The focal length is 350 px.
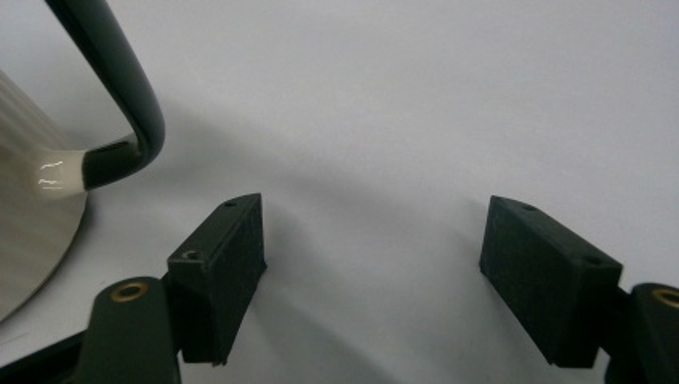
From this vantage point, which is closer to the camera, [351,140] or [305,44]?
[351,140]

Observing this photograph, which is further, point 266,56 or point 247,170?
point 266,56

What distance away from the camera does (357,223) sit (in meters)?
0.110

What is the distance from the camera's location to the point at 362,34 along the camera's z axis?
157mm

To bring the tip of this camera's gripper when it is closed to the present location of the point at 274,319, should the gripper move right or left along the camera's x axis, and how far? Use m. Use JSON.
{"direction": "left", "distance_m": 0.027}

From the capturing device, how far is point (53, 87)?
14.1 centimetres

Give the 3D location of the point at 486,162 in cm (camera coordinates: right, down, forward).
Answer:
(5.1, -1.0, 12.2)

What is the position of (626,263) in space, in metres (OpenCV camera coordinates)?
(0.086, 0.021, 0.103)

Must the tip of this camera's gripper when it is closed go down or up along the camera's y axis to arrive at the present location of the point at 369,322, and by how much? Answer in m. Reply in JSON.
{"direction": "down", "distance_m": 0.029}

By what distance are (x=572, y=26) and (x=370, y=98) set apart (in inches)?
4.18

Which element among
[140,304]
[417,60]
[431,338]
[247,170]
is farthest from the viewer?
[417,60]

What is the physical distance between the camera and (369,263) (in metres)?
0.104

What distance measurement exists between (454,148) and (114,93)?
0.103m

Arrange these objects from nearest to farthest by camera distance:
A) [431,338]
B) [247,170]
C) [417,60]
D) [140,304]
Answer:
[140,304] → [431,338] → [247,170] → [417,60]

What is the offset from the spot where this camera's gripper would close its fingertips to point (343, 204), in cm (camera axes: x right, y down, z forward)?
(-0.7, -0.3, 0.1)

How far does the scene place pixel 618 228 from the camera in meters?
0.109

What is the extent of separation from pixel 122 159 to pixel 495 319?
107 mm

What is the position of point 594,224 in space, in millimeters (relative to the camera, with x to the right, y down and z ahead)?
(81, 10, 109)

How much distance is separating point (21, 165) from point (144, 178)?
0.122ft

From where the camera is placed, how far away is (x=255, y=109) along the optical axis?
0.442 feet

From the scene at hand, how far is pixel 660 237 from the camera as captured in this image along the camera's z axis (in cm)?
10.7

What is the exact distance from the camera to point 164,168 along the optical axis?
0.121 meters

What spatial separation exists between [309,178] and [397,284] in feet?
0.148

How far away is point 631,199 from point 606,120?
1.35 inches

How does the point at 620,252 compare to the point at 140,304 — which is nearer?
the point at 140,304

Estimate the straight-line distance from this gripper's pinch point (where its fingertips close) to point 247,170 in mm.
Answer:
44

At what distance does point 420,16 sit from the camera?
0.164 meters
